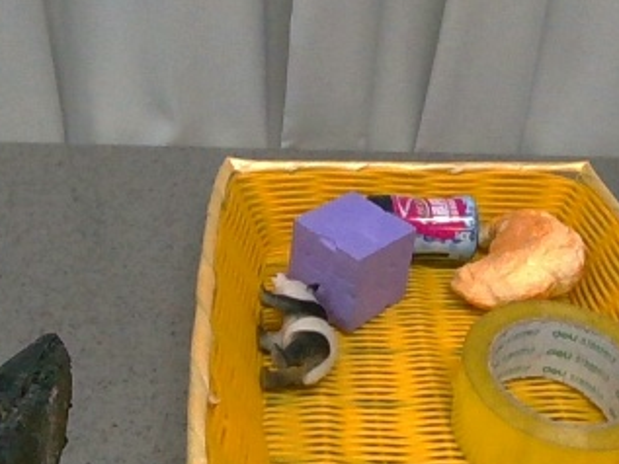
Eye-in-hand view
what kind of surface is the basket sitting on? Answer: it's sitting on a plain grey surface with a curtain behind it.
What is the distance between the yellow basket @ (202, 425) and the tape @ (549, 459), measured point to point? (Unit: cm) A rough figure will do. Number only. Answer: 17
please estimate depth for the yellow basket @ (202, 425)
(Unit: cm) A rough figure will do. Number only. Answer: 35
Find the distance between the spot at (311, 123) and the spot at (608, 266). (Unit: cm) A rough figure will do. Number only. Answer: 30
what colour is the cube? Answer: light purple
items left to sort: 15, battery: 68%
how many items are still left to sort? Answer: there are 15 items left to sort.
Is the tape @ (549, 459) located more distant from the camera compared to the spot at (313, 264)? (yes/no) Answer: No
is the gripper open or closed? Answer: i can't tell for sure, since only one dark fingertip shows at the lower left edge.
